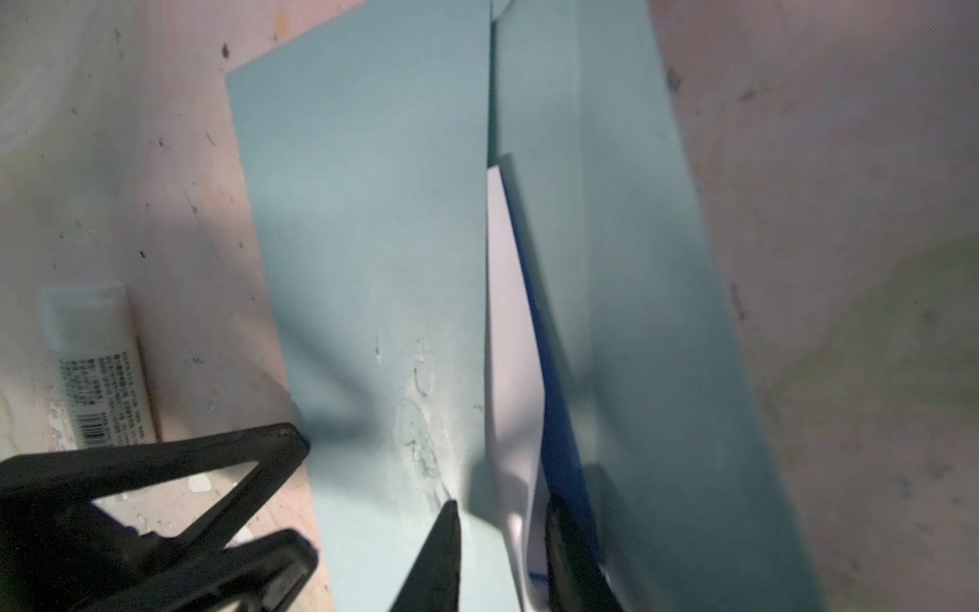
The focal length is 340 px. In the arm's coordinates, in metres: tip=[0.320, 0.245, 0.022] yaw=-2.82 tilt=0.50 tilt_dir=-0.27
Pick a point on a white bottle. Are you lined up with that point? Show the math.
White bottle: pixel (103, 381)
Going straight down, the gripper lands at: (499, 508)
Offset right in the image ≈ -0.181 m
Offset up in the image ≈ 0.015 m
Image right, in the arm's axes = (cos(yaw), sin(yaw)) = (cos(-2.82), sin(-2.82)) = (-0.949, -0.316)
Image up, in the arm's axes = (-sin(yaw), cos(yaw)) = (0.316, -0.949)
Move = offset right · image right + offset up · image up = -0.181 · (-0.949, -0.316) + 0.015 · (0.316, -0.949) = (0.177, 0.043) m
Goal = tip + move = (0.320, 0.245) + (0.177, 0.043) = (0.497, 0.288) m
Distance to move = √(0.177² + 0.043²) = 0.182 m
Lined up (within 0.02 m)? 0.182 ≥ 0.02, so no
